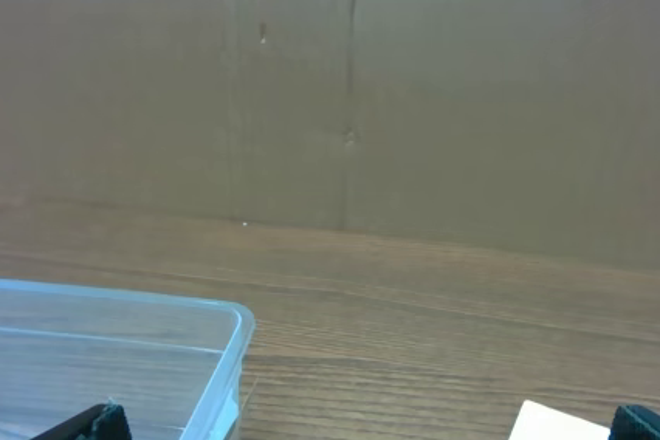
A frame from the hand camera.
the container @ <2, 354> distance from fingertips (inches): 13
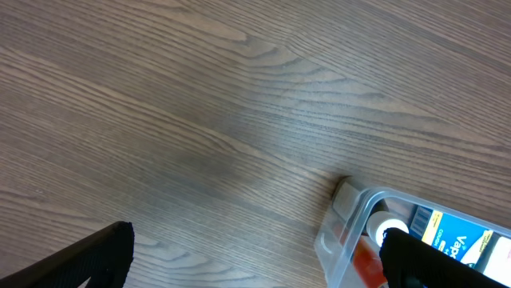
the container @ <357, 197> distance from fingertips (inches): 8
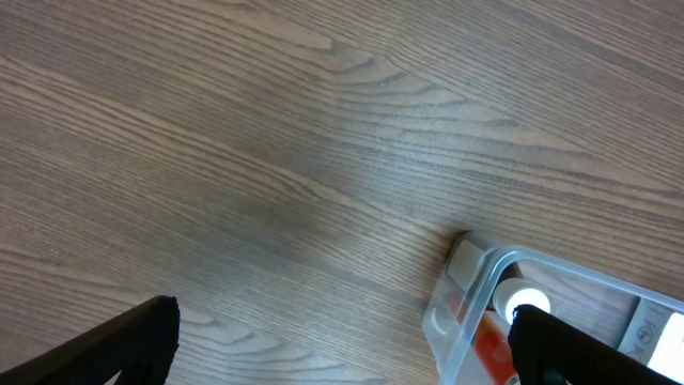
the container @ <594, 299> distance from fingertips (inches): 14
